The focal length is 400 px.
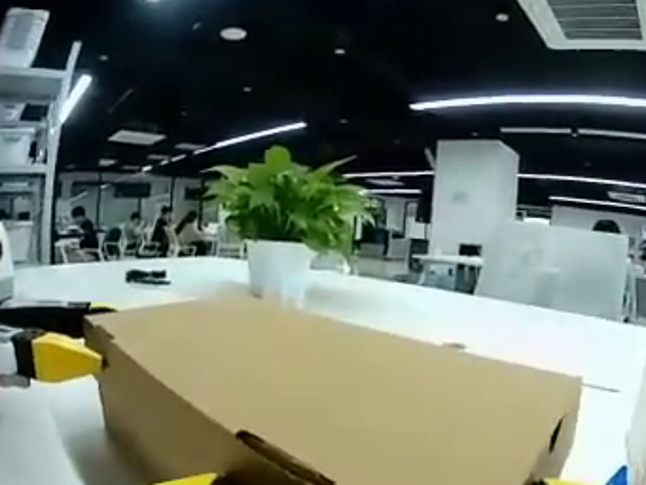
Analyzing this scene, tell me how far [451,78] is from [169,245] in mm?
4005

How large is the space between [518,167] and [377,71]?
9.987 feet

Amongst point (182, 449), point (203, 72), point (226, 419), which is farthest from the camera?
point (203, 72)

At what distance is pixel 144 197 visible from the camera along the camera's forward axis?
5660 millimetres

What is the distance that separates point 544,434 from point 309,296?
85.1 cm

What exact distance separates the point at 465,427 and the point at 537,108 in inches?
198.17

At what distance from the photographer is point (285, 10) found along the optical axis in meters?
2.81

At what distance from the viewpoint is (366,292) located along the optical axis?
1052 mm

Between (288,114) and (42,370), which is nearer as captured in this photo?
(42,370)

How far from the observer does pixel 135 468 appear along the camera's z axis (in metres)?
0.21

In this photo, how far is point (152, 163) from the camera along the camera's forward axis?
5661 millimetres

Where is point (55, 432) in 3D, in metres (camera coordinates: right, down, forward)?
(-0.220, 0.138, 0.239)

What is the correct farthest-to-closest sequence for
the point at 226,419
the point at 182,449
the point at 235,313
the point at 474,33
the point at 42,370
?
the point at 474,33, the point at 235,313, the point at 42,370, the point at 182,449, the point at 226,419

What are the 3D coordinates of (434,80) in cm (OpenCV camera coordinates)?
(108.9, -170.0, 376.1)

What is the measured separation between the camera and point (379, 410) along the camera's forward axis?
129mm

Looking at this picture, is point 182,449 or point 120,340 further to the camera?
point 120,340

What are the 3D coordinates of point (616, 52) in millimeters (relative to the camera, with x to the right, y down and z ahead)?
(2222, -1648, 2274)

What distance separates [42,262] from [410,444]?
94.46 inches

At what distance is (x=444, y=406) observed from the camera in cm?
12.9

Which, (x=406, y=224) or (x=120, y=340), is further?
(x=406, y=224)

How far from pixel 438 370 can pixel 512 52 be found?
352.9 cm

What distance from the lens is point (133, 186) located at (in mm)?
5645

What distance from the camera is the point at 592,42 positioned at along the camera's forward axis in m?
2.12
